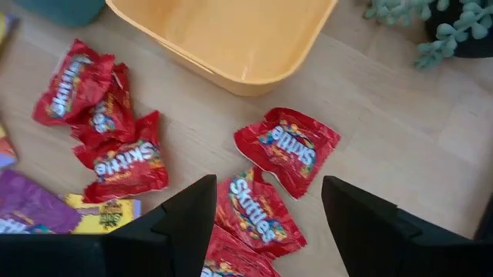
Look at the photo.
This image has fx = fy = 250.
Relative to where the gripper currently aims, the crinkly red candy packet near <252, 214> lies 1 centimetre to the left and 8 centimetres down.
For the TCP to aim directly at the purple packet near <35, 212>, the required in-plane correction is 19 centimetres to the left and 7 centimetres down.
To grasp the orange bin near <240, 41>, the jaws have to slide left.
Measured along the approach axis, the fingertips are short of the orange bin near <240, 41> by 15 centimetres.
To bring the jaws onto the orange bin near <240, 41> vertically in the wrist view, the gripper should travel 6 centimetres up.
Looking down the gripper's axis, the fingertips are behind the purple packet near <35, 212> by 8 centimetres.
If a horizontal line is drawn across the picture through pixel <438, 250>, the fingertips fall above it.
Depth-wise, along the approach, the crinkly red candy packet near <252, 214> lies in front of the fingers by 8 centimetres.
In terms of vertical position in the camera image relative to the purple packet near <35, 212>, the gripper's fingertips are further up.
